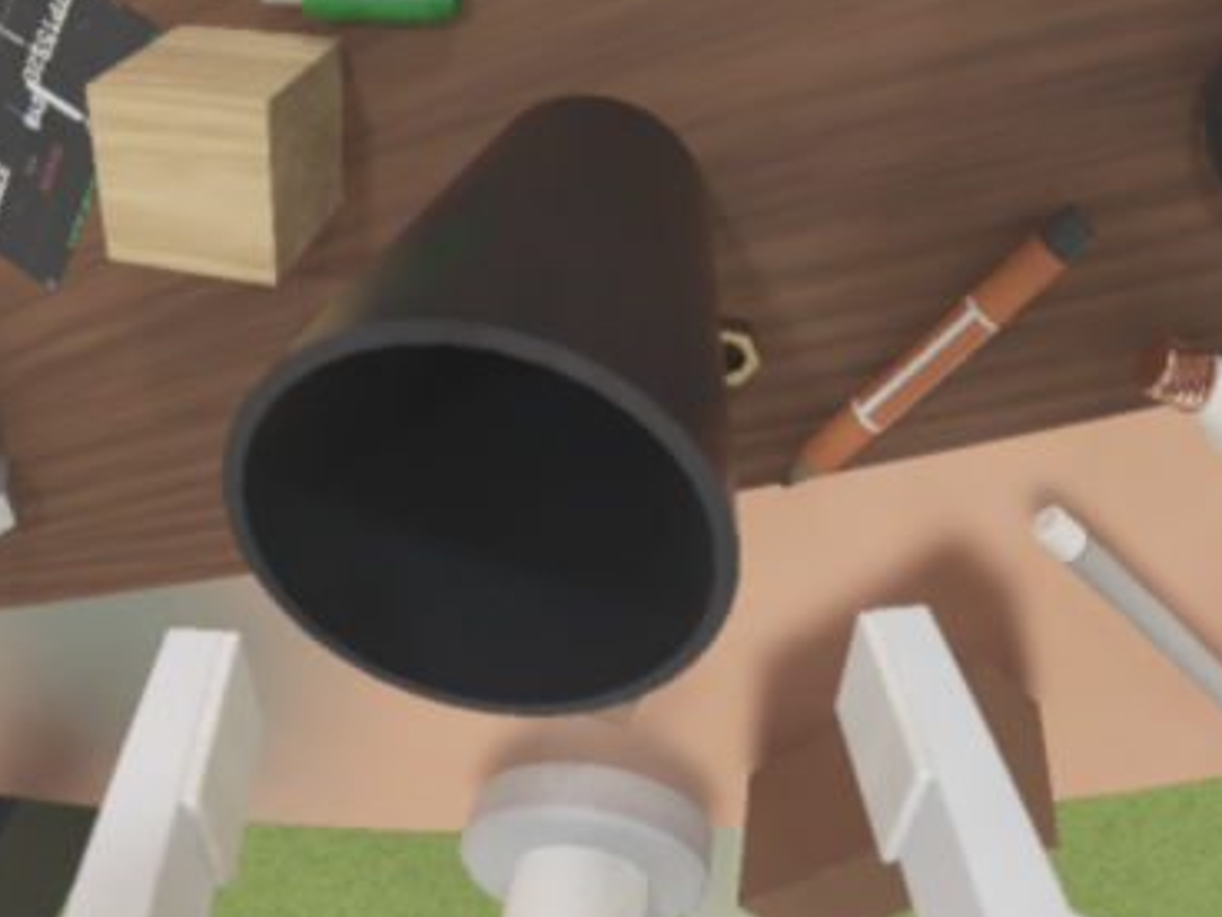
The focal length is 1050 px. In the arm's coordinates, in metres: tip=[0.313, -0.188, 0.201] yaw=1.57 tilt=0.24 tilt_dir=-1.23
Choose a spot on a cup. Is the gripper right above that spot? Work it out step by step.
Cup: pixel (503, 463)
Where the gripper would land: (647, 260)
Error right in the image ≈ -0.020 m
Error up in the image ≈ -0.015 m
Image right, in the arm's axes = (cos(yaw), sin(yaw)) = (cos(1.57), sin(1.57)) = (0.001, 1.000)
Image up, in the arm's axes = (-sin(yaw), cos(yaw)) = (-1.000, 0.001)
Move = error right · image right + error up · image up = -0.020 · (0.001, 1.000) + (-0.015) · (-1.000, 0.001) = (0.015, -0.020) m
Target = tip + move = (0.313, -0.188) + (0.015, -0.020) = (0.328, -0.208) m
Length of the move = √(0.015² + (-0.020)²) = 0.025 m
Lined up (within 0.02 m)? 0.025 ≥ 0.02, so no
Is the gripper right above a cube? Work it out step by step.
Cube: pixel (220, 151)
Where the gripper would land: (647, 260)
Error right in the image ≈ -0.075 m
Error up in the image ≈ 0.035 m
Image right, in the arm's axes = (cos(yaw), sin(yaw)) = (cos(1.57), sin(1.57)) = (0.001, 1.000)
Image up, in the arm's axes = (-sin(yaw), cos(yaw)) = (-1.000, 0.001)
Move = error right · image right + error up · image up = -0.075 · (0.001, 1.000) + 0.035 · (-1.000, 0.001) = (-0.035, -0.075) m
Target = tip + move = (0.313, -0.188) + (-0.035, -0.075) = (0.278, -0.263) m
Length of the move = √((-0.035)² + (-0.075)²) = 0.083 m
Lined up (within 0.02 m)? 0.083 ≥ 0.02, so no
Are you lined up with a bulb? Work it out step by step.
Bulb: pixel (1220, 397)
Where the gripper would land: (647, 260)
Error right in the image ≈ 0.128 m
Error up in the image ≈ -0.008 m
Image right, in the arm's axes = (cos(yaw), sin(yaw)) = (cos(1.57), sin(1.57)) = (0.001, 1.000)
Image up, in the arm's axes = (-sin(yaw), cos(yaw)) = (-1.000, 0.001)
Move = error right · image right + error up · image up = 0.128 · (0.001, 1.000) + (-0.008) · (-1.000, 0.001) = (0.008, 0.128) m
Target = tip + move = (0.313, -0.188) + (0.008, 0.128) = (0.321, -0.060) m
Length of the move = √(0.008² + 0.128²) = 0.128 m
Lined up (within 0.02 m)? 0.128 ≥ 0.02, so no
